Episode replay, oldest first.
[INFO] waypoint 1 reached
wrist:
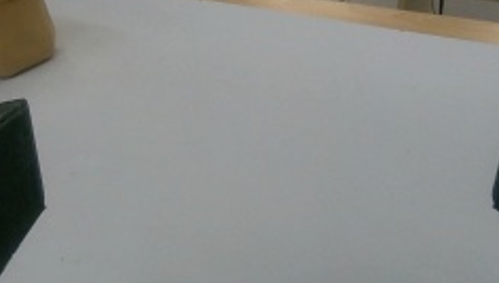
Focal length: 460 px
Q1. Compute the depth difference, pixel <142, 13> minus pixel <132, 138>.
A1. About 16.9 centimetres further away.

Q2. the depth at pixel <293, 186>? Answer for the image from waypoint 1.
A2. 23.6 centimetres.

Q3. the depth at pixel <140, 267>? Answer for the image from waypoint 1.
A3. The depth is 19.9 centimetres.

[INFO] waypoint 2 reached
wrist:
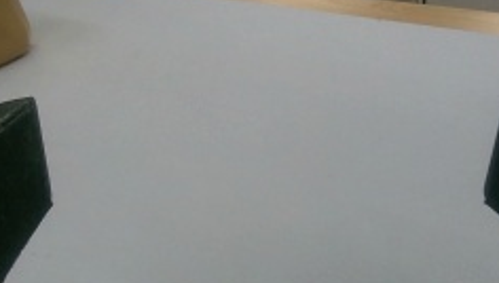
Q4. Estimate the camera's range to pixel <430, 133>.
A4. Maybe 25.6 centimetres.

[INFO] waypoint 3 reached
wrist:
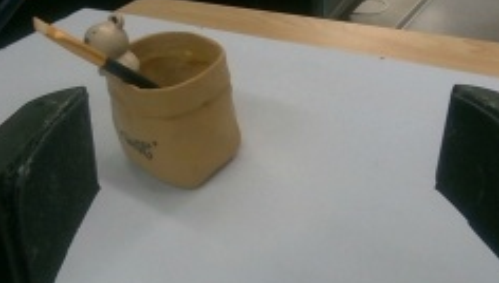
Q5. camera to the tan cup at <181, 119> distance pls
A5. 26.1 centimetres, roughly.

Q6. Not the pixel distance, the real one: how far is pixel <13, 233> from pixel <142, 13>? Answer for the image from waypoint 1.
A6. That's roughly 39.9 centimetres.

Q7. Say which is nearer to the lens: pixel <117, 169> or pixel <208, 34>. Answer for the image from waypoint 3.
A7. It looks like pixel <117, 169> is nearer.

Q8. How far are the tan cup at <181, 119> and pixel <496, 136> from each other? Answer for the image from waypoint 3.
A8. They're about 19.2 centimetres apart.

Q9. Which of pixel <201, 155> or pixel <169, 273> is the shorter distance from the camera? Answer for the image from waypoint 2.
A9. Pixel <169, 273> is in front.

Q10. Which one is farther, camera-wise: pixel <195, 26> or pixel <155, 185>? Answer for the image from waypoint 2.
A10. The farther one is pixel <195, 26>.

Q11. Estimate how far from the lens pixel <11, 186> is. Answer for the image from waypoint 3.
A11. Its depth is about 6.7 centimetres.

